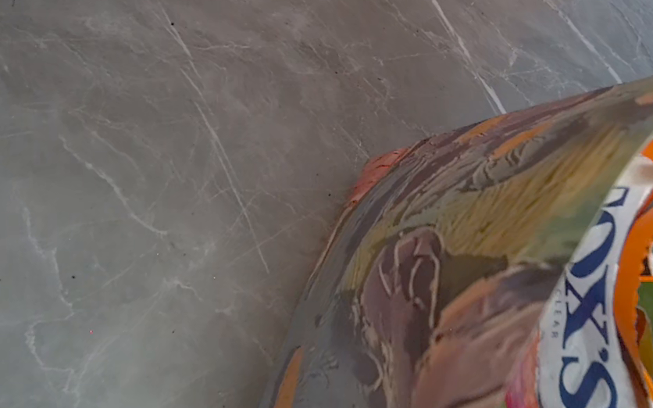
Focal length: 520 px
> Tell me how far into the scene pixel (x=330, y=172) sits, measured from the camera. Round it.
37 cm or so.
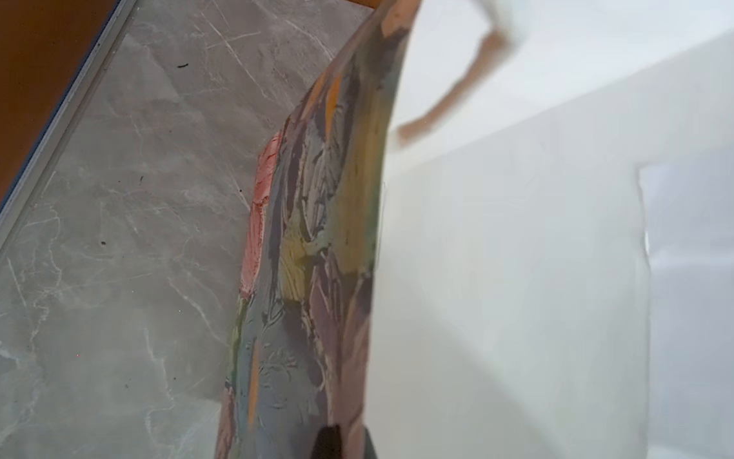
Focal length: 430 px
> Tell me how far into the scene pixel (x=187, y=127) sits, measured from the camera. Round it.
42 cm or so.
